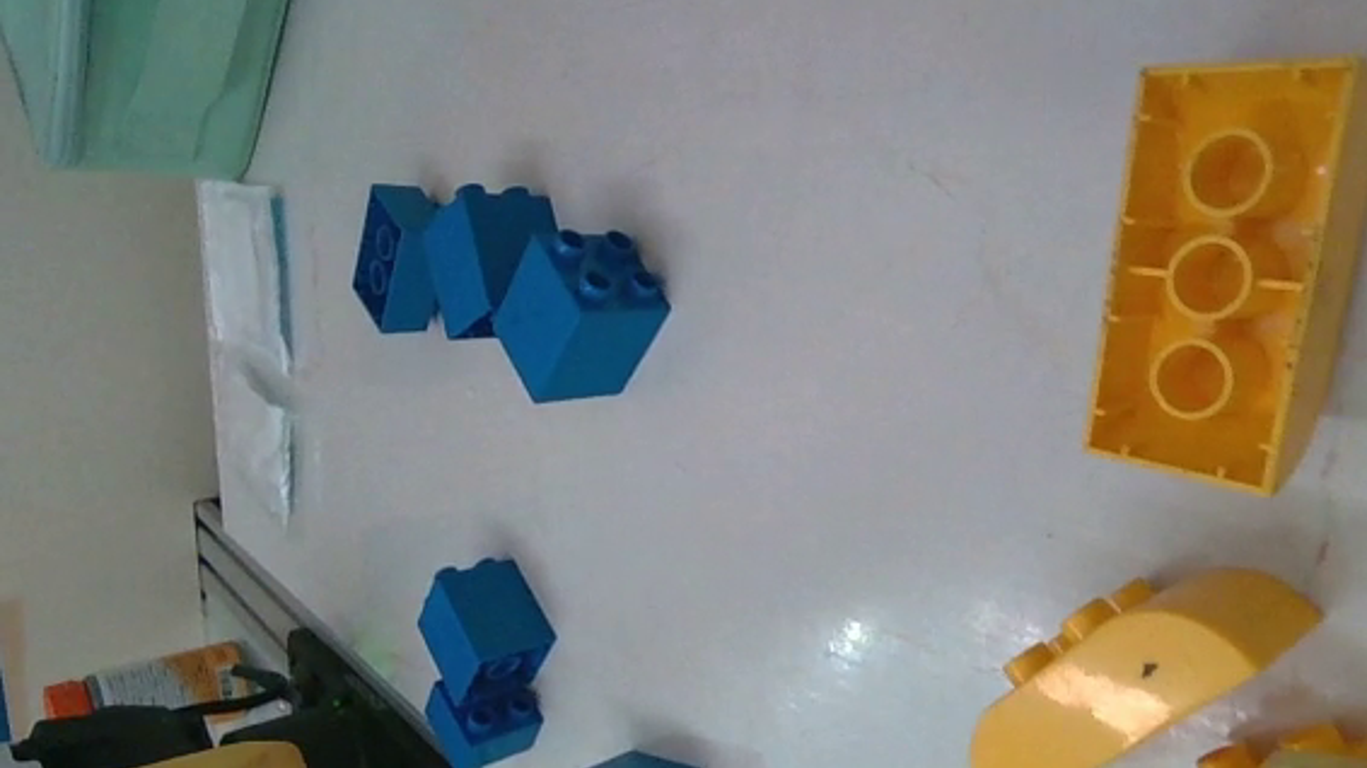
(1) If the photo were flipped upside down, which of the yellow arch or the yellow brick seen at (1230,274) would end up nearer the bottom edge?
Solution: the yellow brick
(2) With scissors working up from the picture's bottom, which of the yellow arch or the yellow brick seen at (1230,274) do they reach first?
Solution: the yellow arch
